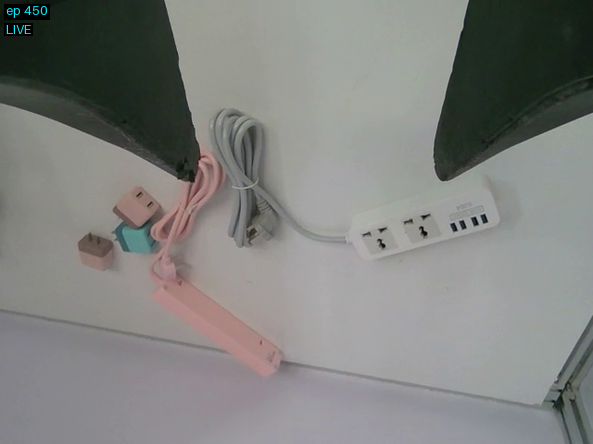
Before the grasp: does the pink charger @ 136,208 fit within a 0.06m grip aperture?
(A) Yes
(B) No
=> (A) Yes
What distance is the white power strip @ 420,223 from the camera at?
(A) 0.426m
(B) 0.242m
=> (A) 0.426m
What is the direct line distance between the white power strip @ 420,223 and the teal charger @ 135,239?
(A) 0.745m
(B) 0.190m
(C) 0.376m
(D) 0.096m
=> (C) 0.376m
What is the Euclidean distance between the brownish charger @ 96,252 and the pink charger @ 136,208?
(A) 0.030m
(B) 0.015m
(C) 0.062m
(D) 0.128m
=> (D) 0.128m
